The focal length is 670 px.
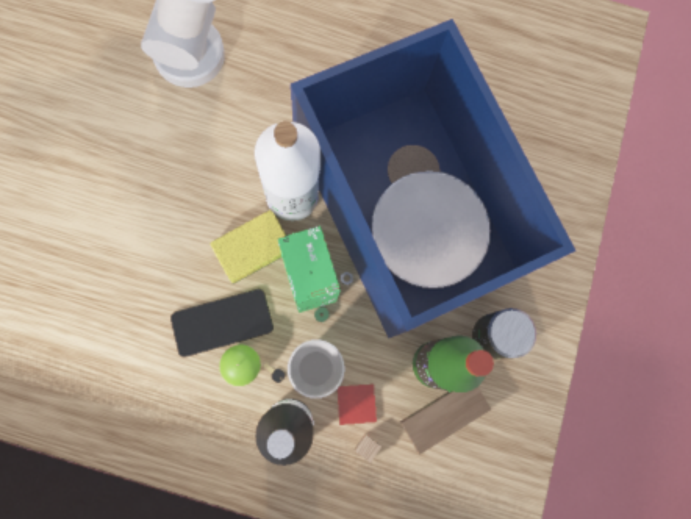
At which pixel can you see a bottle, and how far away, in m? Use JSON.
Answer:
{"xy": [452, 365], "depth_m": 0.869}

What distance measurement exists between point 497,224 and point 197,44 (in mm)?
569

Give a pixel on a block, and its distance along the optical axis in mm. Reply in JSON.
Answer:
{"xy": [444, 418], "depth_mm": 1053}

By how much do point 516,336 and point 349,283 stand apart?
0.915ft

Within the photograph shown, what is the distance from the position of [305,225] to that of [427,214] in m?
0.21

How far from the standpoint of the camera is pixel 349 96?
103.7 centimetres

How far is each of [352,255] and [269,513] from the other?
1.363 ft

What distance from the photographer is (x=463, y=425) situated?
1.05 m

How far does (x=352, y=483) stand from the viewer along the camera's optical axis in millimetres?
1061

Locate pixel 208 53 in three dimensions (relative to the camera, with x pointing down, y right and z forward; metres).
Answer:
(-0.352, -0.234, 1.125)

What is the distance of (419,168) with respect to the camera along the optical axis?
1140mm

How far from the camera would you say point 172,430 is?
106.0 cm

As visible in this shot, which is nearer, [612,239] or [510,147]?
[510,147]

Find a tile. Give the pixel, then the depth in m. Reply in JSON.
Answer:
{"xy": [357, 404], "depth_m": 1.071}

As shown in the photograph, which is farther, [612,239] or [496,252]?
[612,239]

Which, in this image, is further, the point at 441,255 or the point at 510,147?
the point at 441,255

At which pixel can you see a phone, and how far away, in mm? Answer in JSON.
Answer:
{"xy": [221, 322], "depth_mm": 1081}

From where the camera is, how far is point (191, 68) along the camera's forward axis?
1081 mm

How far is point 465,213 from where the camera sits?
111.6cm

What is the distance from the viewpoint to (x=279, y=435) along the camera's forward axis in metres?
0.78

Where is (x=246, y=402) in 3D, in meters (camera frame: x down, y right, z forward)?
(0.225, -0.156, 1.072)
